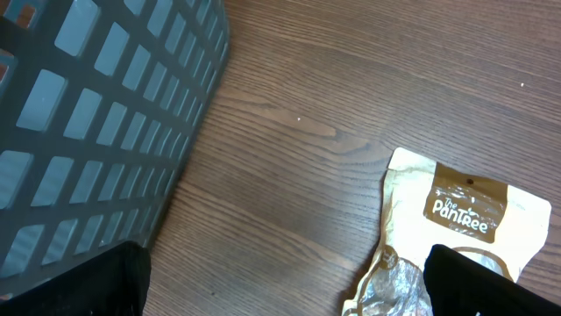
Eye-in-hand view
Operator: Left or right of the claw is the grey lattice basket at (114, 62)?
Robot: Should be left.
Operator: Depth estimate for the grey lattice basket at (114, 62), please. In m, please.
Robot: The grey lattice basket at (114, 62) sits about 0.154 metres away.
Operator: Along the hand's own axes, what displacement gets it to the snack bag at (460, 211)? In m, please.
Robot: In the end effector's own frame, reaching the snack bag at (460, 211) takes a move of 0.174 metres right, 0.094 metres down and 0.152 metres forward.
